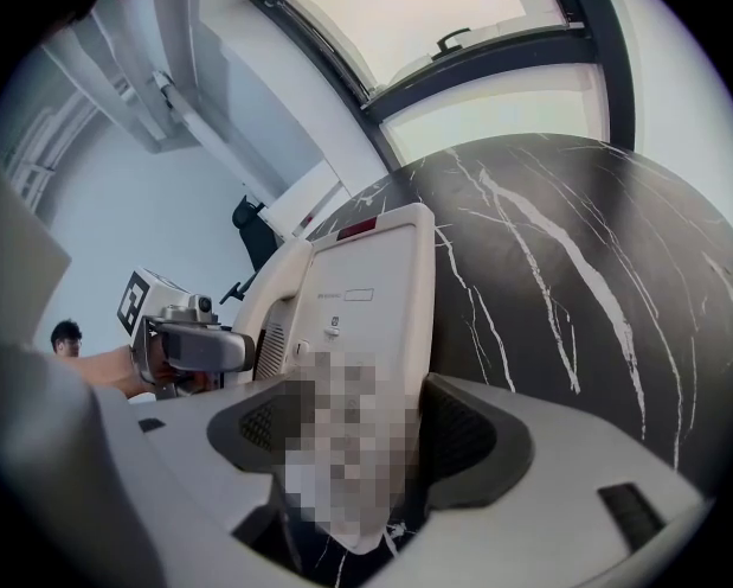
Q: Can you tell how far the point at (430, 193) is from the camera (meters)?
A: 0.234 m
Q: What is the depth value of the point at (316, 185) (meters)?
A: 0.504 m
Q: how much further is the point at (269, 331) than the point at (531, 364) from the cam
Use meters.
A: 0.059 m
Q: What's the distance from my viewpoint to the point at (237, 279) (meters)?
A: 1.266 m
Q: From the camera, how far is the point at (280, 364) (meters)?
A: 0.116 m
Q: How far is the point at (269, 331) from the point at (280, 364) (meters)?
A: 0.029 m
Q: What's the distance to the point at (512, 215) from the camera position (meters)?
A: 0.127 m
Q: In three-dimensional space, how far apart are the point at (316, 185) and the point at (430, 193) (meters)?
A: 0.416 m
